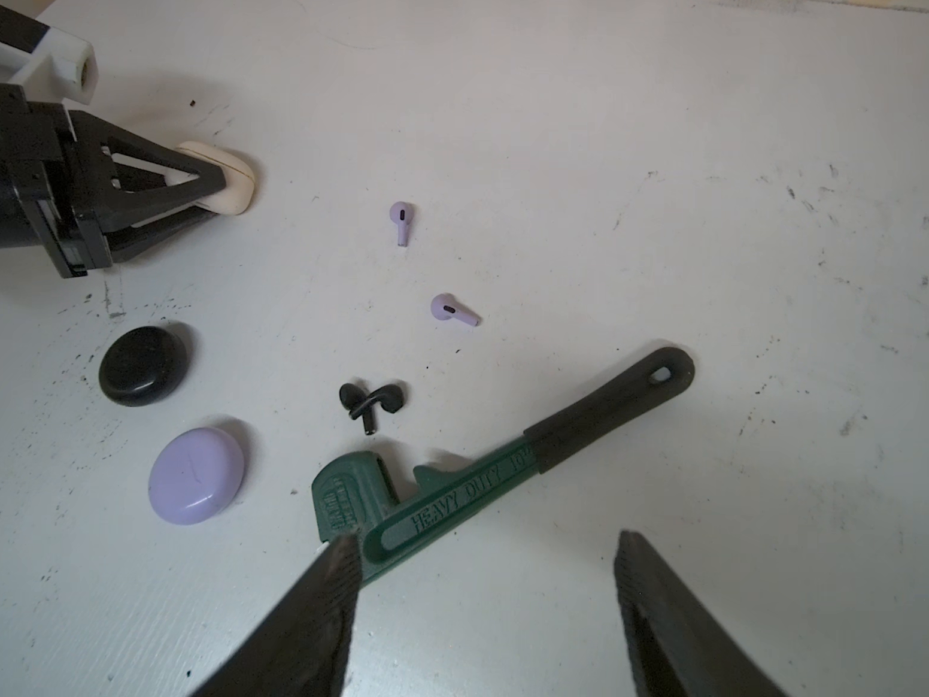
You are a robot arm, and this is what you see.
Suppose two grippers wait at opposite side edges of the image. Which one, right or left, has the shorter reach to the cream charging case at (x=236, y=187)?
Left
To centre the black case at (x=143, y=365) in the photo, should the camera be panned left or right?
Left
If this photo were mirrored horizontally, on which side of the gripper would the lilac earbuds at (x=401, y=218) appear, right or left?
Right
